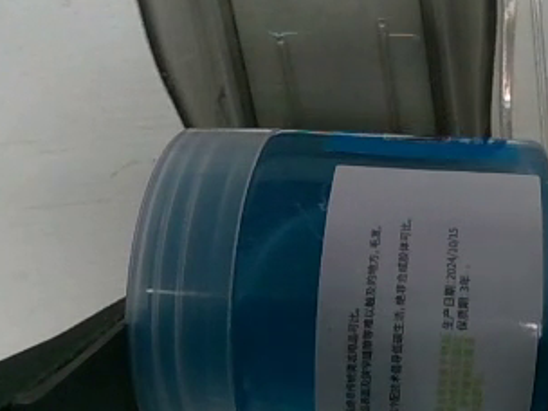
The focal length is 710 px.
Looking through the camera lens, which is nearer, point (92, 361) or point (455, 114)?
point (92, 361)

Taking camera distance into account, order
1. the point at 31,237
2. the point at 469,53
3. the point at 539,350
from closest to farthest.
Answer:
the point at 539,350 < the point at 469,53 < the point at 31,237

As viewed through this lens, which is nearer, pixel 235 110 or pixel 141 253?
pixel 141 253

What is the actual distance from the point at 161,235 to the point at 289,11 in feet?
0.399

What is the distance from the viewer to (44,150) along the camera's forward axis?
0.804 ft

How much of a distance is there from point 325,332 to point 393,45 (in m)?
0.135

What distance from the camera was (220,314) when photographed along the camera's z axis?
11.4 centimetres

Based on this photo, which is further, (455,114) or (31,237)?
(31,237)

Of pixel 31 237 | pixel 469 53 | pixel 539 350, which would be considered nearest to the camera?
pixel 539 350

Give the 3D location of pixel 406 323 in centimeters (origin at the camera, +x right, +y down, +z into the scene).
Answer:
(2.0, 1.8, 10.7)

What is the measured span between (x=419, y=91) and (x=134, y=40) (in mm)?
91

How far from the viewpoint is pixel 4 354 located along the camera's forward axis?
272 mm

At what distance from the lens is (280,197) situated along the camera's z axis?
117mm

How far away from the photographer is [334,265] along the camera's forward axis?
0.363 ft

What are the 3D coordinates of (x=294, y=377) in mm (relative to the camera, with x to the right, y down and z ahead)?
(3, 27, 113)

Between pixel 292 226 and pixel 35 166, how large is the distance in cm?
15.7

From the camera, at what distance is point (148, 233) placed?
0.400 ft

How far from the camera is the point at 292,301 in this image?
0.112 metres

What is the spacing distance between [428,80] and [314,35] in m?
0.039

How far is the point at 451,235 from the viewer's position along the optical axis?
0.108 meters

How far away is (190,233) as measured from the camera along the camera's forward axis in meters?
0.119

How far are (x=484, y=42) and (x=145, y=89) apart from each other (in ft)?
0.357

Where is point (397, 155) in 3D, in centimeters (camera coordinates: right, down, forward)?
(2.1, -0.8, 12.0)
